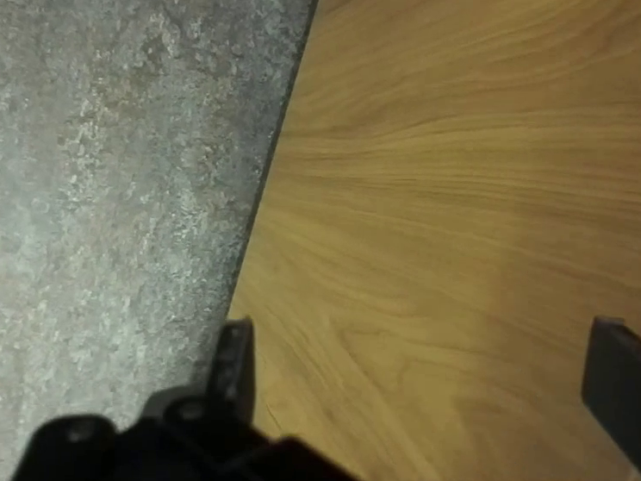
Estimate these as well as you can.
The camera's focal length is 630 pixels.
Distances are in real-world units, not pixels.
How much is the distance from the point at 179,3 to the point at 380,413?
~60.2 centimeters
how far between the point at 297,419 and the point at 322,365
~4.7 centimeters
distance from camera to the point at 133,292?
~78.3 centimeters
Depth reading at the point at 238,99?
~79.7 centimeters
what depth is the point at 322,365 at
~42.2 centimeters
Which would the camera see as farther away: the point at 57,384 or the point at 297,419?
The point at 57,384
